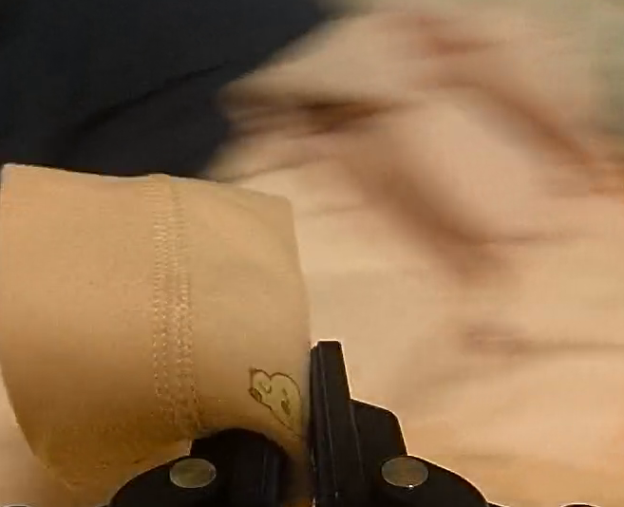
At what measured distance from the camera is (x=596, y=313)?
31.6 cm

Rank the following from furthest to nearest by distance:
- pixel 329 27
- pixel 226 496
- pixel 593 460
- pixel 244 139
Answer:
pixel 329 27
pixel 244 139
pixel 593 460
pixel 226 496

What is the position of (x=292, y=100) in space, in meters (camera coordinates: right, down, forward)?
(-0.012, -0.090, 0.335)

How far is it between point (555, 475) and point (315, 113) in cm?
24.0

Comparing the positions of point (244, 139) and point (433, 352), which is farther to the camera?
point (244, 139)

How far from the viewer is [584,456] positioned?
10.13 inches

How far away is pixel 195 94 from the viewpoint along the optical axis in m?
0.269

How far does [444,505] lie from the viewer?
7.4cm

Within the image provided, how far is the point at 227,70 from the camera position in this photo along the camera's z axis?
0.297m

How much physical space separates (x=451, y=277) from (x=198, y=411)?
0.766 ft

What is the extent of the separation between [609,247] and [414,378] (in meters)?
0.199

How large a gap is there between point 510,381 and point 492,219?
0.296ft

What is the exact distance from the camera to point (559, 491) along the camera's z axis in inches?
9.53

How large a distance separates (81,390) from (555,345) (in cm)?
25.9

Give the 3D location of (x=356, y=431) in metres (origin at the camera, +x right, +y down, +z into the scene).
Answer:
(0.007, 0.030, 0.094)

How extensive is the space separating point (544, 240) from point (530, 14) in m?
0.254

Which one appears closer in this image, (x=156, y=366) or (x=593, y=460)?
(x=156, y=366)

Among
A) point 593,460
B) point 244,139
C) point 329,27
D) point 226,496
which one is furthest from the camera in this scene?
point 329,27

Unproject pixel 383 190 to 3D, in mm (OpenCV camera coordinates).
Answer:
(42, -36, 338)

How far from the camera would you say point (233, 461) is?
0.293 feet

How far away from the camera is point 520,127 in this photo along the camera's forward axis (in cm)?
34.2

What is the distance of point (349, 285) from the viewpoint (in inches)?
11.44

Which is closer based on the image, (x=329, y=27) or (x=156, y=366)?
(x=156, y=366)
